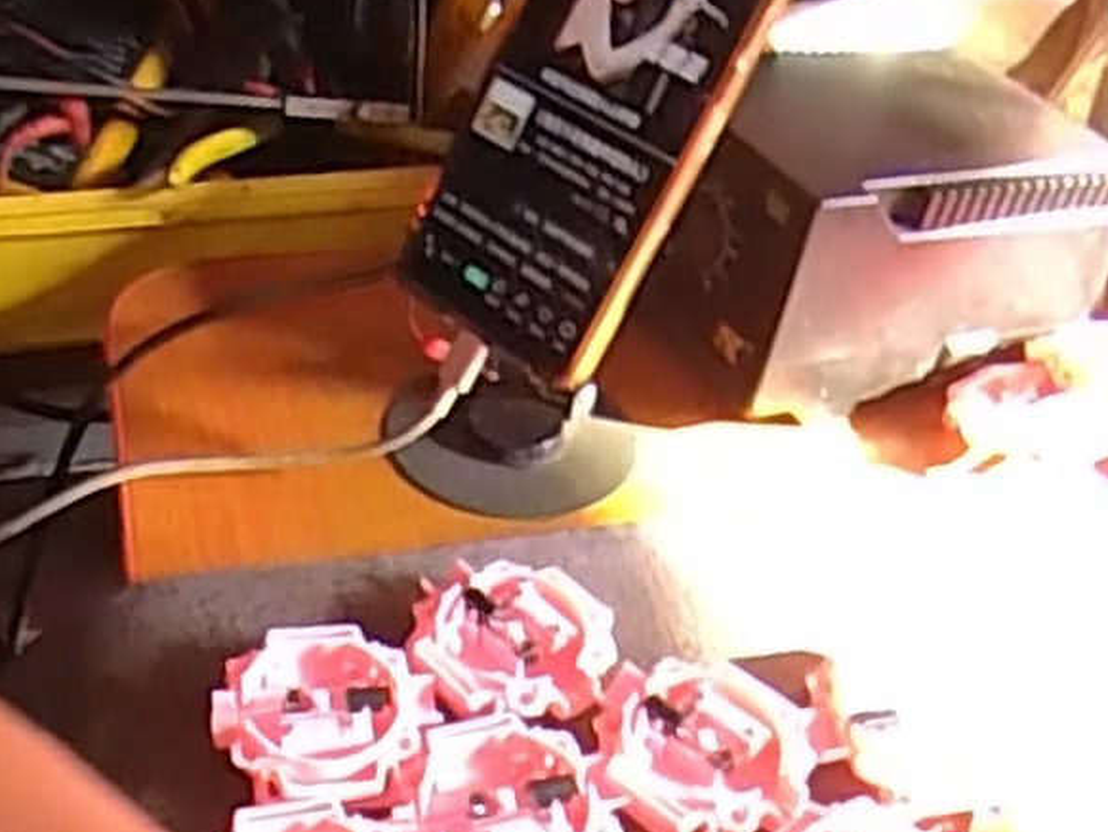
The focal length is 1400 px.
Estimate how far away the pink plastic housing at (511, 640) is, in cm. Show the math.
Edges: (404, 645), (616, 645)
True span ~ 5.7 cm
Span in pixels = 616 - 404 = 212 px
Depth = focal length * true span / span in pixels = 1400 * 5.7 / 212 = 37.6 cm
